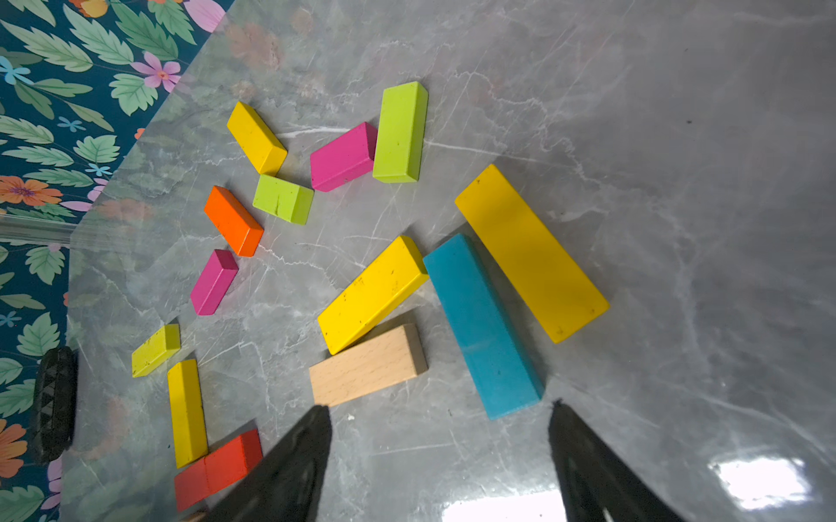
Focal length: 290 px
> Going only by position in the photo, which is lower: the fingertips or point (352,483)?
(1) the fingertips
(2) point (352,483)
2
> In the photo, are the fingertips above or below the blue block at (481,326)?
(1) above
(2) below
2
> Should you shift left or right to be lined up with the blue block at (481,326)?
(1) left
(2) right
2
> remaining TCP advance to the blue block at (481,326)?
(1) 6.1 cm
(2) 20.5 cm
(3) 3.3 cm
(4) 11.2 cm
1
